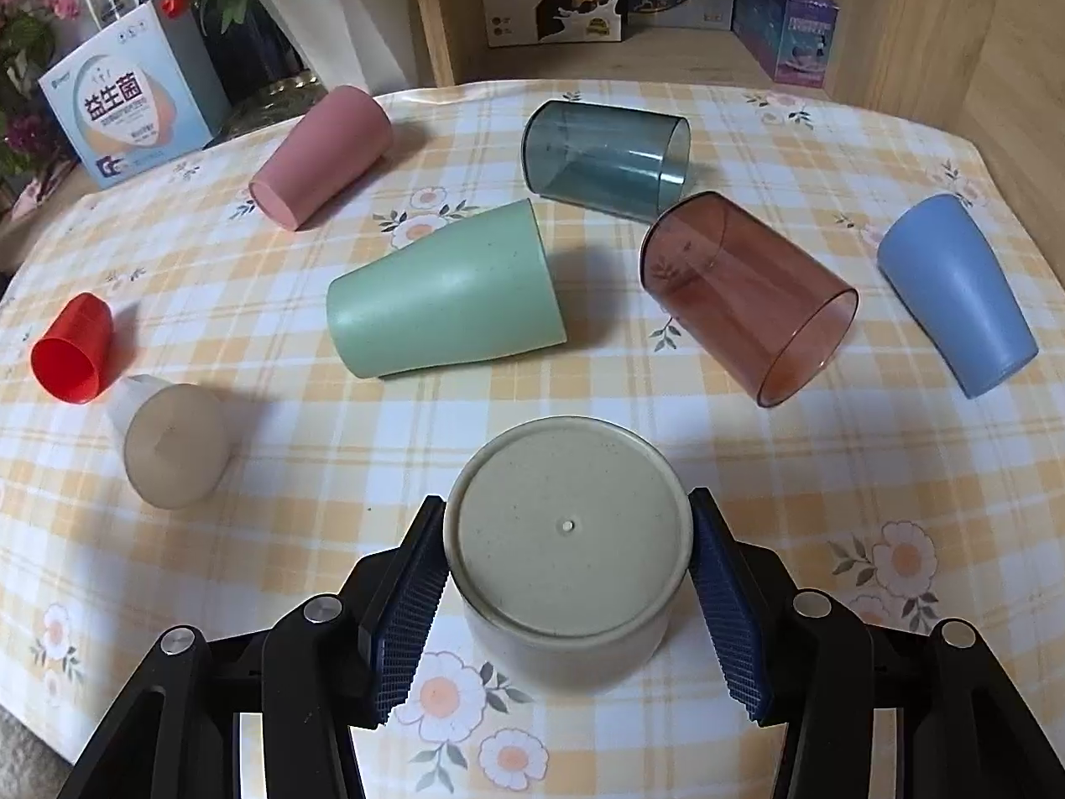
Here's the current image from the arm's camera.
In this photo, the way the green cup at pixel x=467, y=292 must go, left or right, to reach the blue cup at pixel x=938, y=262 is right.
Horizontal move in the image needed to bring the blue cup at pixel x=938, y=262 to the pink cup at pixel x=346, y=129: left.
Relative to the pink cup at pixel x=346, y=129, the beige cup at pixel x=565, y=523 is on the right in the image.
toward the beige cup at pixel x=565, y=523, the camera-relative depth direction for the blue cup at pixel x=938, y=262: closer
